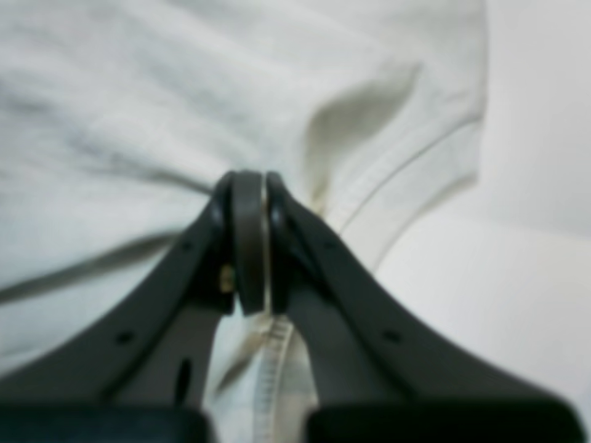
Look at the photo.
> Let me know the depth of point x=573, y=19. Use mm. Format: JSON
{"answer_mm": 135}
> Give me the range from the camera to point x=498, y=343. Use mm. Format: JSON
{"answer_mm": 152}
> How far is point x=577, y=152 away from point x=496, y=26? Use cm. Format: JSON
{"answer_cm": 5.9}
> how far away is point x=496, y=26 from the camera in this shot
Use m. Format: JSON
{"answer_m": 0.134}
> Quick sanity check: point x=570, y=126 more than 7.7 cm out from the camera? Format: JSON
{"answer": true}
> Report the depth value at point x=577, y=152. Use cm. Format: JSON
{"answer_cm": 14.3}
